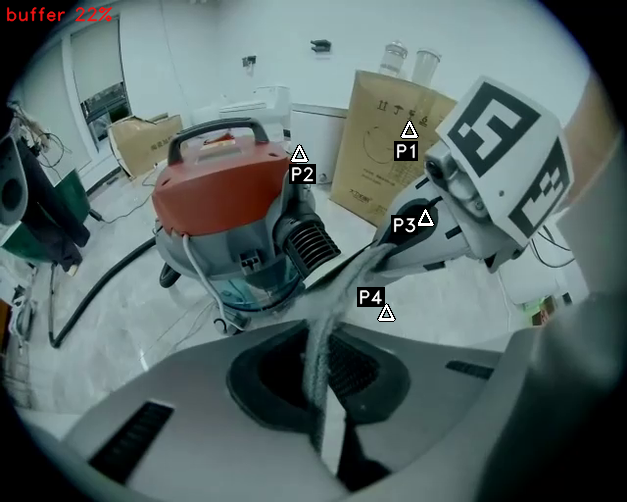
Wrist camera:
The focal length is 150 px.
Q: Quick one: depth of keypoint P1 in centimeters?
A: 38.2 cm
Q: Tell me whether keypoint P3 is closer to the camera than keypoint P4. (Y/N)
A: Y
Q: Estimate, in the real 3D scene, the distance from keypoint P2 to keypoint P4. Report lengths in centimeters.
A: 94.9 cm
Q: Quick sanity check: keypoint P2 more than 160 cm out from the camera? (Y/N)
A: N
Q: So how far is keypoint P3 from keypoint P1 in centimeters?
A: 51.6 cm
